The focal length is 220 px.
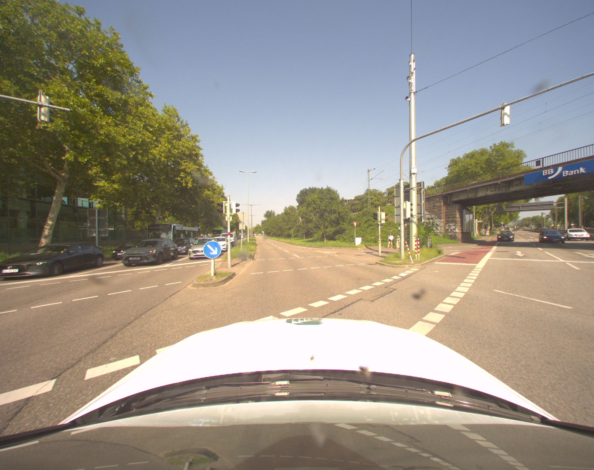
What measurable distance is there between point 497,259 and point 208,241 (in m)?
14.6

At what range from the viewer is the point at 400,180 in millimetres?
11834

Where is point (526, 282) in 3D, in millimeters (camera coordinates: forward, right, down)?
(6683, 6784, 1437)

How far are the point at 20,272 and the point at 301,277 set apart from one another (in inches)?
450

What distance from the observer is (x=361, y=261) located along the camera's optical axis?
13.0m

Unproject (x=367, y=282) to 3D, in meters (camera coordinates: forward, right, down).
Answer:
(7.18, 2.14, 1.54)

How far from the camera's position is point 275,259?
561 inches

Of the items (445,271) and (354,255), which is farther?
(354,255)

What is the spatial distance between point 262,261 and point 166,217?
110 feet

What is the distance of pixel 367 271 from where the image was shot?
29.9 ft

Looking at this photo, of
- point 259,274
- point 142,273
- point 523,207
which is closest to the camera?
point 259,274

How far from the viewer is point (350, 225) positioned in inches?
1446

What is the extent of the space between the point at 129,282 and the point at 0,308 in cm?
299

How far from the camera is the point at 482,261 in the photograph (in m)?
11.7

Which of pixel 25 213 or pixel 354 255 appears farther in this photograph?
pixel 25 213

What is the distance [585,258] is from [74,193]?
3487cm

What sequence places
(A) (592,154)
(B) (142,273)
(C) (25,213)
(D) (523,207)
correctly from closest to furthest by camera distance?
(B) (142,273) → (A) (592,154) → (C) (25,213) → (D) (523,207)

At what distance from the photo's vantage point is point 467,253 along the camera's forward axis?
1591 cm

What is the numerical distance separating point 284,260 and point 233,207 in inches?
185

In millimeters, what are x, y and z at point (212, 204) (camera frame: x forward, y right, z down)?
(43134, -17212, -5547)

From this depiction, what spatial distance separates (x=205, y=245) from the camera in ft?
24.9

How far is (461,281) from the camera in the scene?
6934 millimetres
